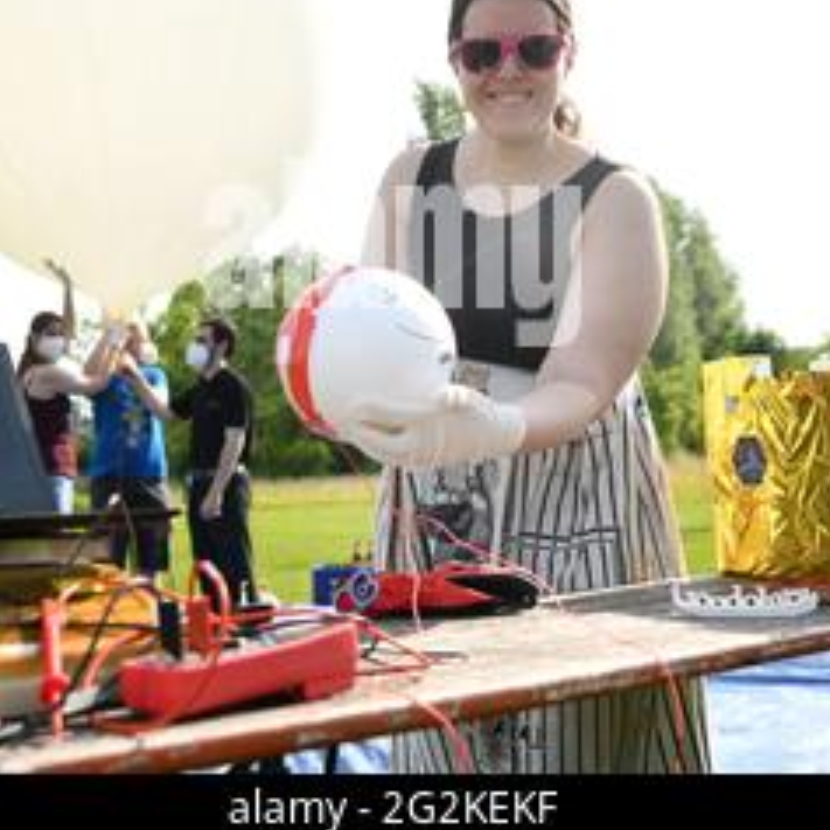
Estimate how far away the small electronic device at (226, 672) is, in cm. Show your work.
Opposite edges: (120, 699), (360, 653)
True size ~ 20.8 cm
Size in pixels = sqrt((360 - 120)**2 + (699 - 653)**2) = 244 px
Focal length ~ 1310 px
Distance = focal length * true size / size in pixels = 1310 * 20.8 / 244 = 111.7 cm
